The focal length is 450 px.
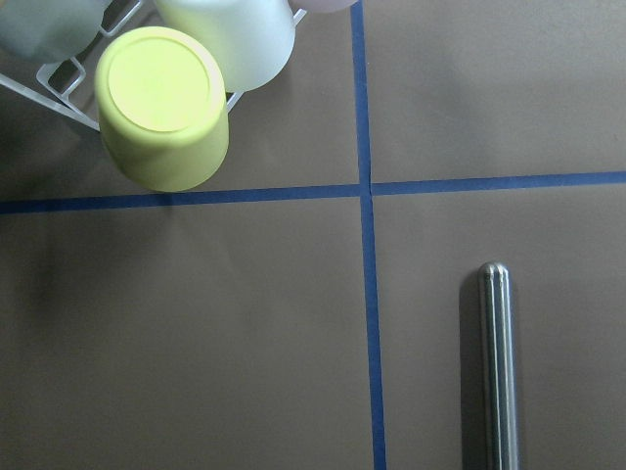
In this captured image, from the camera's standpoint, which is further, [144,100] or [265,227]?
[265,227]

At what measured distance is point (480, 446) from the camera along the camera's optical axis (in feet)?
1.200

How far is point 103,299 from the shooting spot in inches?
14.26

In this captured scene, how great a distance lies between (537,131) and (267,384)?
0.978ft

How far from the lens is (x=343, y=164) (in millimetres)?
366

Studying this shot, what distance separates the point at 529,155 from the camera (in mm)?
368

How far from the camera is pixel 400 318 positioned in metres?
0.366

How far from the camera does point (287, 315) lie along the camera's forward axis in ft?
1.197

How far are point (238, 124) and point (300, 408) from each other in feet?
0.764

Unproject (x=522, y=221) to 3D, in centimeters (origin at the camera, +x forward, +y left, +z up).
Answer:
(36.8, -16.9, 1.3)

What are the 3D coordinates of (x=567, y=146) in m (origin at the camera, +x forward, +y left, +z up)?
(0.368, -0.206, 0.074)

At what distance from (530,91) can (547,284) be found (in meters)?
0.157

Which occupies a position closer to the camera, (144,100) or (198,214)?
(144,100)

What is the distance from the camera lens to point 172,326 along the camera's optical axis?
0.363 meters

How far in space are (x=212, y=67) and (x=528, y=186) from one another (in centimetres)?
27.3

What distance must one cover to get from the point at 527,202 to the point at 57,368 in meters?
0.400

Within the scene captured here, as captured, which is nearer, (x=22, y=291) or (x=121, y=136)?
(x=121, y=136)

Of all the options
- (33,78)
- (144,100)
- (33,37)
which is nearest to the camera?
(144,100)

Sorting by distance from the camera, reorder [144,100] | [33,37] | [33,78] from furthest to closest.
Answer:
1. [33,78]
2. [33,37]
3. [144,100]

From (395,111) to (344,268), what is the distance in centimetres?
13.3

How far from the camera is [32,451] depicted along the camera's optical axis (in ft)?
1.183

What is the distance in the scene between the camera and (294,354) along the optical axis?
365mm

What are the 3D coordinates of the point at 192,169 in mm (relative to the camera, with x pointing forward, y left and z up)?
(248, 66, 37)
